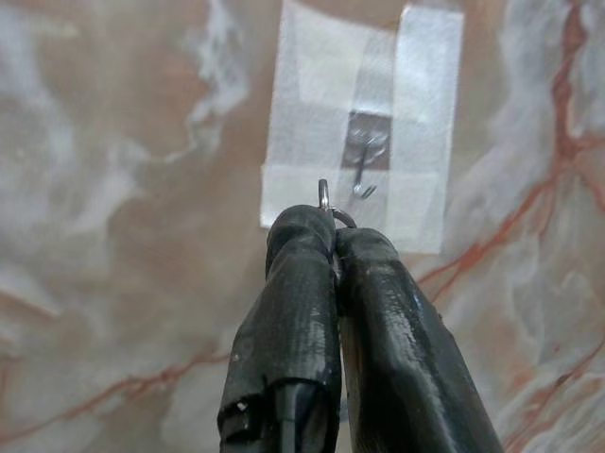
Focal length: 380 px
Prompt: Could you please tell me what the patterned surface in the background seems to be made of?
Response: Marble or similar stone

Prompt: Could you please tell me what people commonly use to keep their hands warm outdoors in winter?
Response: Gloves or mittens

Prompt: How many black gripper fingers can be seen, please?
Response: There are two black gripper fingers.

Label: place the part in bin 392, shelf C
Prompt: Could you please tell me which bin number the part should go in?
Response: Bin 392

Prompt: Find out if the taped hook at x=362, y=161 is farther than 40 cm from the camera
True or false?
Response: False

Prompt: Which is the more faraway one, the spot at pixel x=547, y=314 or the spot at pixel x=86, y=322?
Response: The spot at pixel x=547, y=314

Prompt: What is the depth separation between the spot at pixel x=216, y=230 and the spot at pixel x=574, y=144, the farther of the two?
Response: 4.7 cm

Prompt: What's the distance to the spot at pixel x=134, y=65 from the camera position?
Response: 13.7 cm

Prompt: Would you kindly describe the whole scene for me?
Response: A black gripper reaches in from the bottom of the view, with a small curved piece of metal at its tips. Ahead of it, strips of pale, translucent tape lie around a small metal hook-like piece. The surface beneath has a mottled pink, brown and white pattern with reddish veins.

